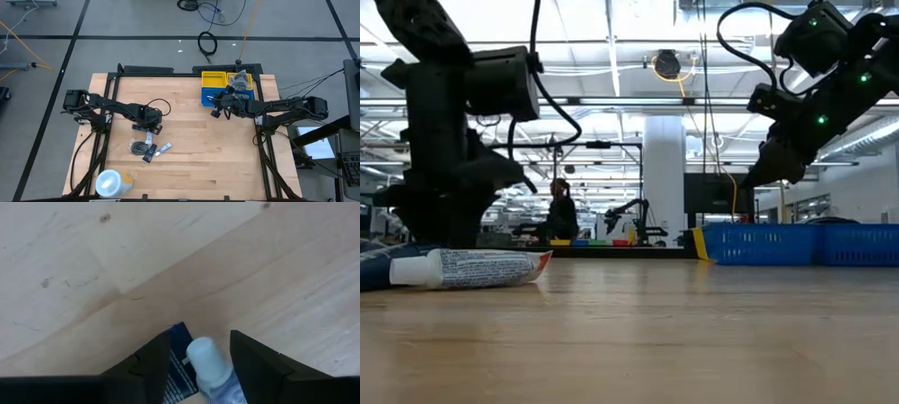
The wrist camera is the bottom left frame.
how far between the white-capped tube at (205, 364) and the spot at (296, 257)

7.7 centimeters

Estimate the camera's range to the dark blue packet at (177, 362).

10.5 centimeters

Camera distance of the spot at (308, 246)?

9.7 centimeters

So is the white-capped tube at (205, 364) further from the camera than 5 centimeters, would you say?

Yes

